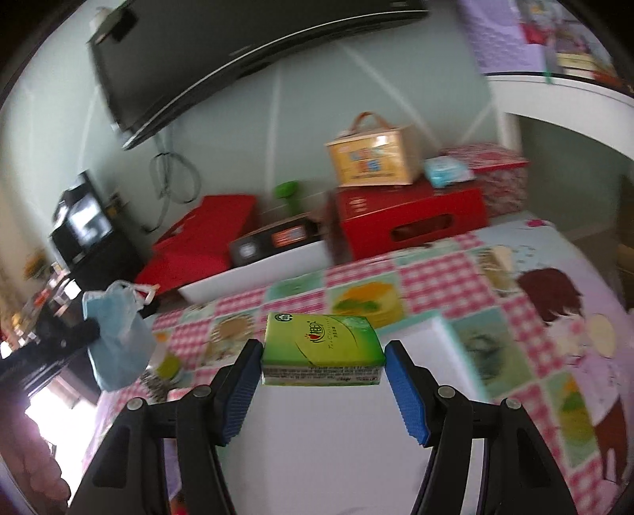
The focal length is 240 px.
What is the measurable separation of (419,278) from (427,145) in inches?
19.29

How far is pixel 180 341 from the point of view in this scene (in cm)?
44.3

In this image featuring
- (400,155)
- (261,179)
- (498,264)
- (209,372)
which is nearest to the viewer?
(498,264)

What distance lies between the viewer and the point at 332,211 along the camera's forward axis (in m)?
0.639

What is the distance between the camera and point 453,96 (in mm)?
477

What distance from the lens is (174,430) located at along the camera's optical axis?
0.060m

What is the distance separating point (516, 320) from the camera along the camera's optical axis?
0.230m

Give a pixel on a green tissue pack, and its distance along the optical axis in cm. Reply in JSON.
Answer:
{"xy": [320, 345], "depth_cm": 12.1}

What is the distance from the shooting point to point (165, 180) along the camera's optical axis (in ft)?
2.194

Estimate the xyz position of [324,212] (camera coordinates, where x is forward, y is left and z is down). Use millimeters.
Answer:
(573, -8, -162)

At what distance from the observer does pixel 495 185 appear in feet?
1.492

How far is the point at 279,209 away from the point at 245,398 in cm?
72.4

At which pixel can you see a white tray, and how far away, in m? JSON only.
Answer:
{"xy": [348, 440], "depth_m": 0.211}

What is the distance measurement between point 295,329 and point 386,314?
0.221 meters

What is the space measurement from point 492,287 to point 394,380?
10.91 inches

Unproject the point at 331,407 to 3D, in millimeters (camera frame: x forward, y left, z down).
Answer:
(248, -11, 144)

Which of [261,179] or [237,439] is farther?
[261,179]

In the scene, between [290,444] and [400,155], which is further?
[400,155]

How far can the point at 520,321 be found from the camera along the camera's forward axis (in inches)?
8.92
